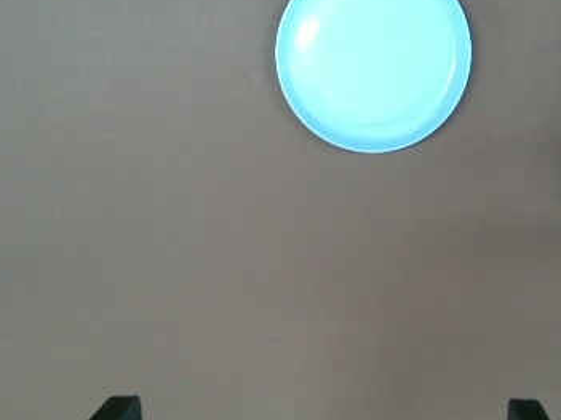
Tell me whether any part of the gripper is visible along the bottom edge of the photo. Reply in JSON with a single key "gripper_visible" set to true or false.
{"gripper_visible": true}

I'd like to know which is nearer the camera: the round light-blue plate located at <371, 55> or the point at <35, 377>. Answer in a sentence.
That would be the round light-blue plate located at <371, 55>.

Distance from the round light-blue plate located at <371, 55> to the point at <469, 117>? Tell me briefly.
11 centimeters

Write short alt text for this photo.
Light-blue round plate on a plain grey-brown surface

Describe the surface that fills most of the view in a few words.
A plain, smooth grey-brown surface

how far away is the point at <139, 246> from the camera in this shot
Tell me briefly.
Maybe 68 centimeters.

